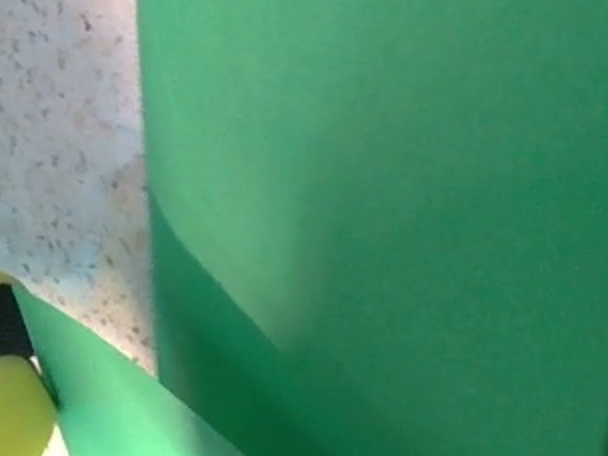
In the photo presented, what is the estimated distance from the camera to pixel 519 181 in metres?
0.08

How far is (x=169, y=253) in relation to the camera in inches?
5.28

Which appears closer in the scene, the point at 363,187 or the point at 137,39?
the point at 363,187

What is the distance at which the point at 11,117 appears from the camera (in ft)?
0.55

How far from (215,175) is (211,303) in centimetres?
2.2

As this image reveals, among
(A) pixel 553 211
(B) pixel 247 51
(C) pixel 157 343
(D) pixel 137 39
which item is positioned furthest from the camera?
(C) pixel 157 343

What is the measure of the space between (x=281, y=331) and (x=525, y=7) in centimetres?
5.6

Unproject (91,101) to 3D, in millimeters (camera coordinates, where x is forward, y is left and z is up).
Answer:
(143, 39, 23)

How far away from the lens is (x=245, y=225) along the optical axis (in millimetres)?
112

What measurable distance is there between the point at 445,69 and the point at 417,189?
0.044ft

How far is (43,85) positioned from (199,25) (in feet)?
0.18

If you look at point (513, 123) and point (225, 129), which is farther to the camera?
point (225, 129)

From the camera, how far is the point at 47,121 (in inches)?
6.13

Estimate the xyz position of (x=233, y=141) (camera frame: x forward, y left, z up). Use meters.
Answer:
(0.110, 0.010, 0.012)

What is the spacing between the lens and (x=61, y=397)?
0.13 meters

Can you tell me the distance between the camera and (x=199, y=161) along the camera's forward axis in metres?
0.12

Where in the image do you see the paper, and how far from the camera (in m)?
(429, 137), 0.084 m

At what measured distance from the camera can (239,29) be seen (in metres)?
0.10
